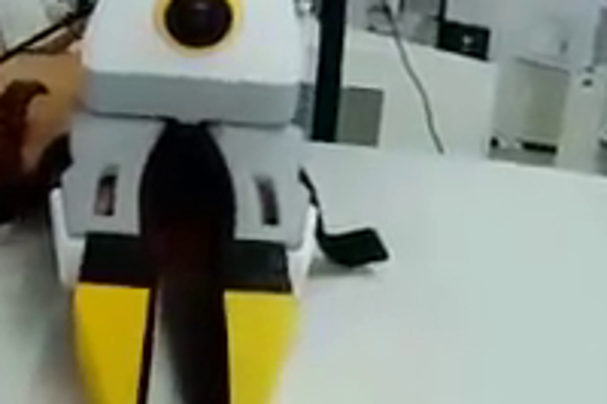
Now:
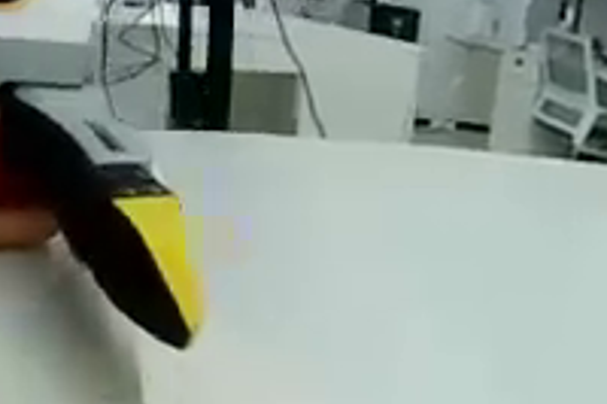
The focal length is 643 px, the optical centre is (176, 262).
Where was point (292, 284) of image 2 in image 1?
[475, 289]
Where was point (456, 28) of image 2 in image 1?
[525, 47]
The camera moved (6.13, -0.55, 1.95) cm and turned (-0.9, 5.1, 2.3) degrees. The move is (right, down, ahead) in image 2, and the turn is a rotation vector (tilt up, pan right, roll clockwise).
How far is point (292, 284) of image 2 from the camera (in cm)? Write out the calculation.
In image 1: (475, 289)
Lens distortion: too large to triangulate
Depth by eye ≈ 24.9 cm
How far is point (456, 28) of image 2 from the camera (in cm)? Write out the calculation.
In image 1: (525, 47)
Lens distortion: too large to triangulate
Depth by eye ≈ 396.3 cm
